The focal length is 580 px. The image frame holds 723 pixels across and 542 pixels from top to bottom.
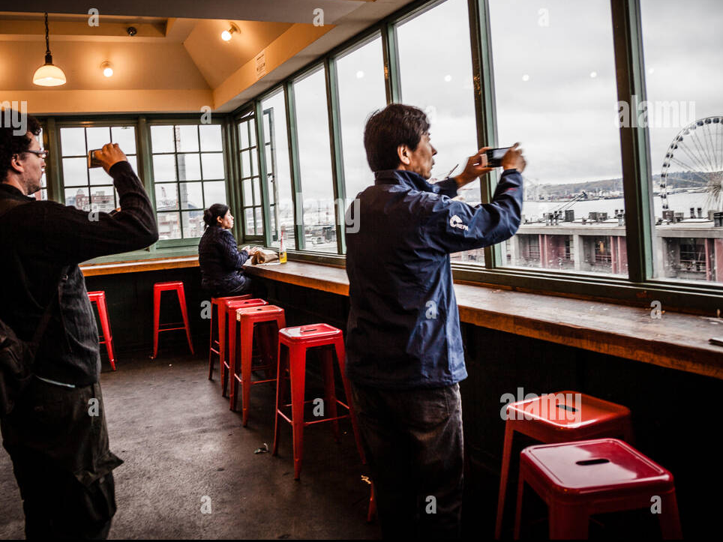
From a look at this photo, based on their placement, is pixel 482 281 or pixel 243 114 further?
pixel 243 114

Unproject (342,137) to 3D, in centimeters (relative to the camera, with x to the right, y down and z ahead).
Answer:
(-16, -109, 464)

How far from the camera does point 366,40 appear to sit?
13.7 ft

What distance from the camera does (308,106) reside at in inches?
204

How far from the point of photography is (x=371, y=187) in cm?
183

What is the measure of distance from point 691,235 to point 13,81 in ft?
21.5

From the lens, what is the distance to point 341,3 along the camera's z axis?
11.7 ft

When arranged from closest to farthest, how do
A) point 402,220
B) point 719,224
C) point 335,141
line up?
point 402,220, point 719,224, point 335,141

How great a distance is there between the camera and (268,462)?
3327 millimetres

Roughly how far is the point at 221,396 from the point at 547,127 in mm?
3224

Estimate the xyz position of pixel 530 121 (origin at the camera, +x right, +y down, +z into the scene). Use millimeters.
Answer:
(836, -745, 2906)

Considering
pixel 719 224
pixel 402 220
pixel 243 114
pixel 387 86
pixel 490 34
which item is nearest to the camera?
pixel 402 220

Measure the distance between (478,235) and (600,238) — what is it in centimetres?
118

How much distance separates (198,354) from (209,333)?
1.30ft

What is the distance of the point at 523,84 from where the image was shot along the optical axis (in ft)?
9.55

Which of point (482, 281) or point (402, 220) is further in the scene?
point (482, 281)

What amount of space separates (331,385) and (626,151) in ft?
6.76

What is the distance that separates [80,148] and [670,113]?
6.24 meters

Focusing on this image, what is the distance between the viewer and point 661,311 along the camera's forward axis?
7.45 ft

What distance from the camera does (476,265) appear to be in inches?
132

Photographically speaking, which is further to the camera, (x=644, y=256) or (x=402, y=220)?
(x=644, y=256)

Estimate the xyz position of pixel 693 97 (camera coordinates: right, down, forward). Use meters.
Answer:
(1.22, -0.64, 2.20)

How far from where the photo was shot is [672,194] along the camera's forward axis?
2.34m
